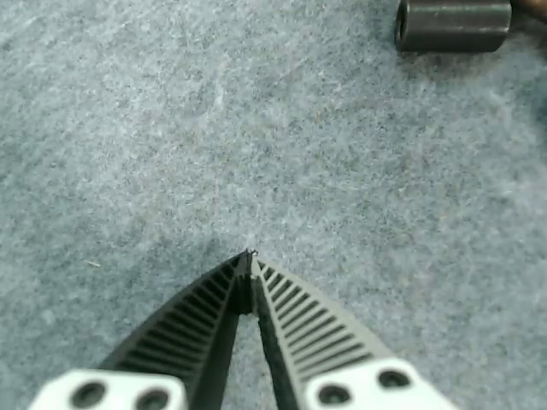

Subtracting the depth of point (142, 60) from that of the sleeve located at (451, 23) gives -24 millimeters.
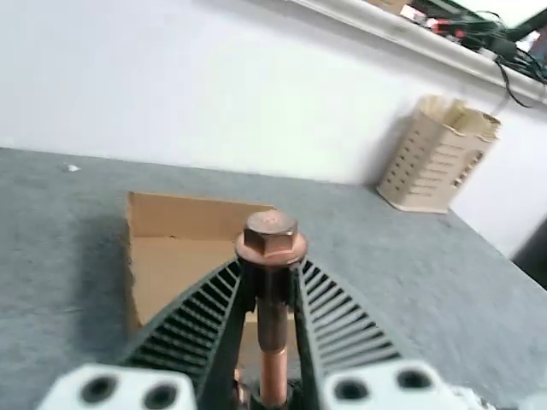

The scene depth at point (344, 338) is 87 millimeters.
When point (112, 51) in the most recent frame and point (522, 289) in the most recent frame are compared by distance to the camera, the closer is point (112, 51) in the most recent frame.
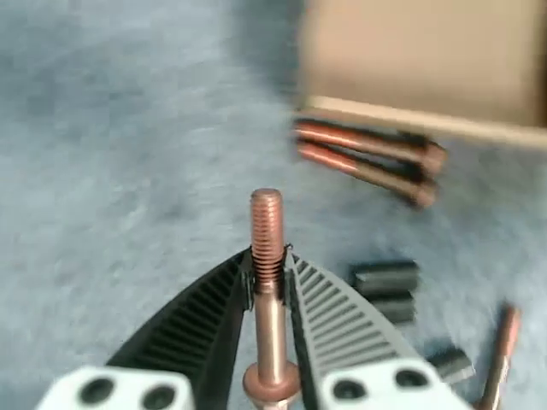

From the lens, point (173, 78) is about 196 millimeters away.
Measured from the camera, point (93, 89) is 193 millimeters away.
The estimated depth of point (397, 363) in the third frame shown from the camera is 78 millimeters.
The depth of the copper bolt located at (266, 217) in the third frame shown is 117 millimeters.
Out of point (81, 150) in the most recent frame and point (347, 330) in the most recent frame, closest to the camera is point (347, 330) in the most recent frame.
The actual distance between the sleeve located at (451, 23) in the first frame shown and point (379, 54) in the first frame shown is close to 26 millimeters.
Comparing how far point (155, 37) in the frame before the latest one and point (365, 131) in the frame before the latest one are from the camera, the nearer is point (155, 37) in the frame before the latest one.
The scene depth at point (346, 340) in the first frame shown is 87 millimeters.
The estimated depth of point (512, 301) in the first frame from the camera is 132 millimeters.
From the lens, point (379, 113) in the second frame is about 633 millimeters away.
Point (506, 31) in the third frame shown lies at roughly 205 millimeters from the camera.
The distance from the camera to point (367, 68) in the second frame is 574 millimeters.
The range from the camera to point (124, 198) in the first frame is 148 millimeters.
